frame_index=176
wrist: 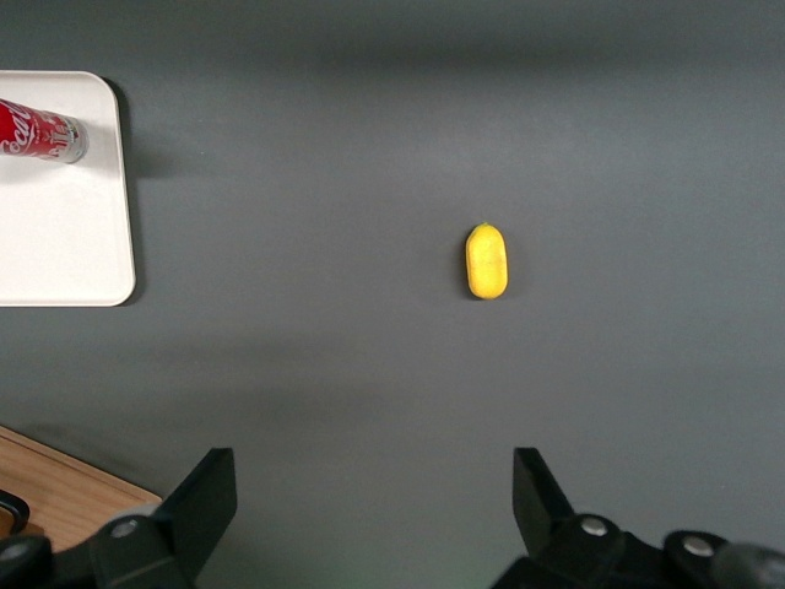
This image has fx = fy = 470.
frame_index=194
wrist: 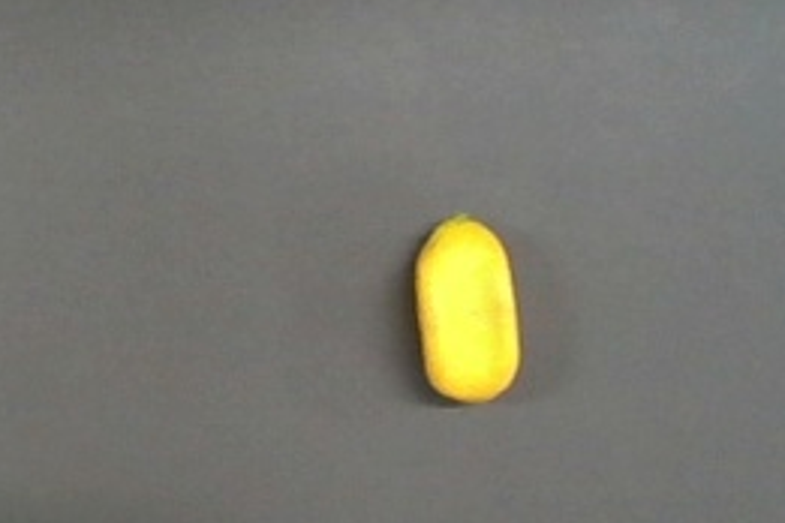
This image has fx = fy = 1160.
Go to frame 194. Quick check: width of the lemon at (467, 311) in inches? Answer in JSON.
{"answer_in": 1.8}
